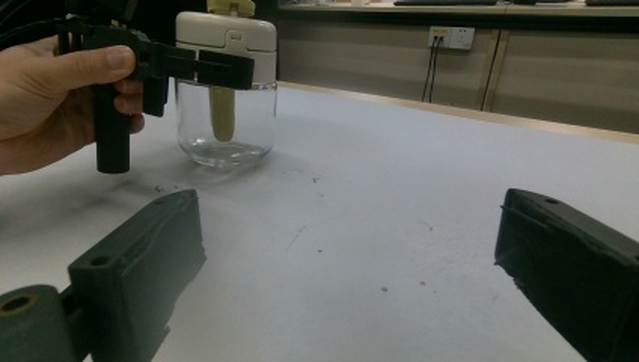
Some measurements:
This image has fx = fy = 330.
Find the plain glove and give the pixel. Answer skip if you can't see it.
skip

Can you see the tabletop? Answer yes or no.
yes

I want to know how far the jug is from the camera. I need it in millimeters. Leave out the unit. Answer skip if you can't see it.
261

